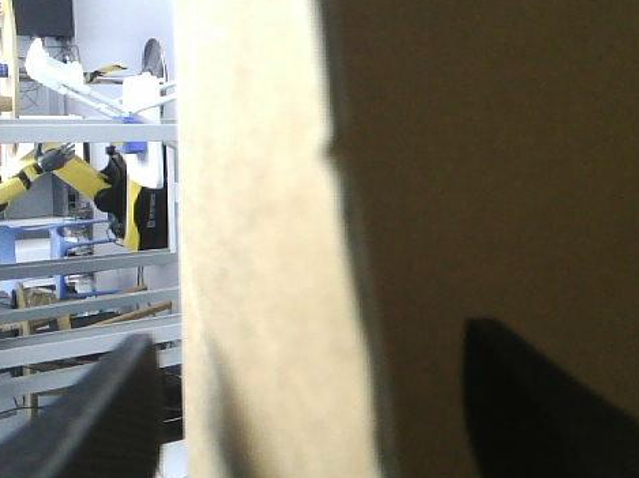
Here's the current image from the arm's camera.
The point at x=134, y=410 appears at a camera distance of 10.4 cm.
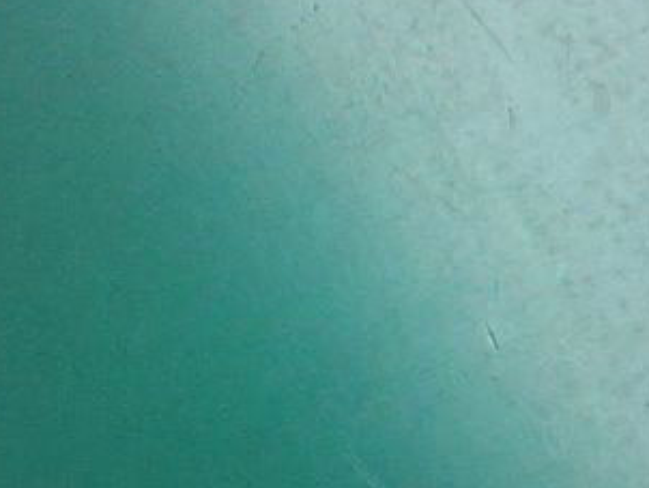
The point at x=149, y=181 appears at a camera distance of 35.0 cm.
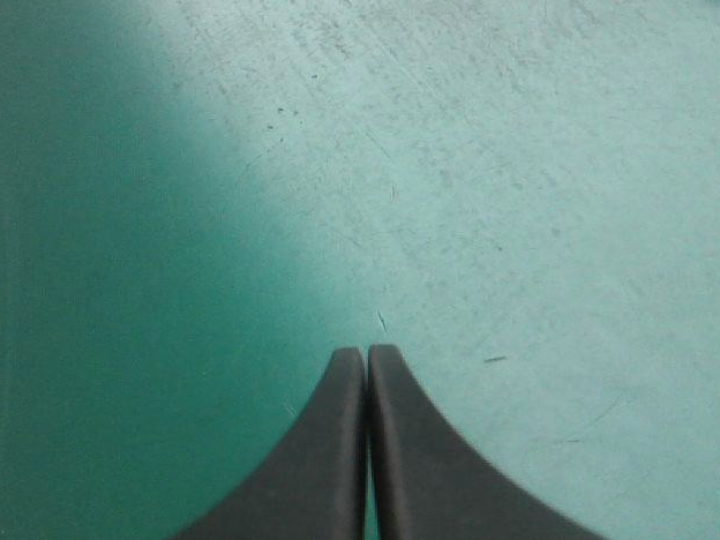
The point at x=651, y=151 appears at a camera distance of 26.1 cm.
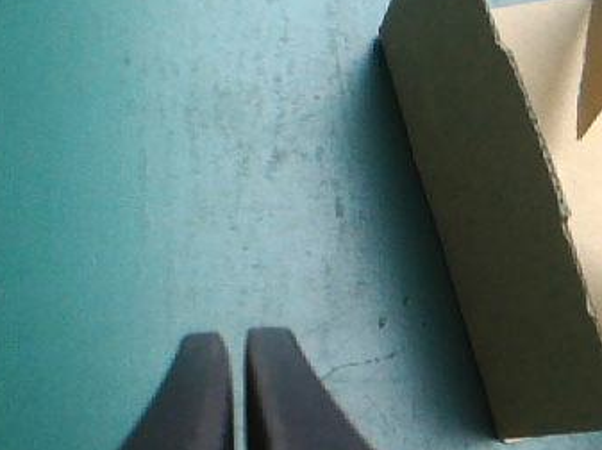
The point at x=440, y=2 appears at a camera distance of 31.4 cm.
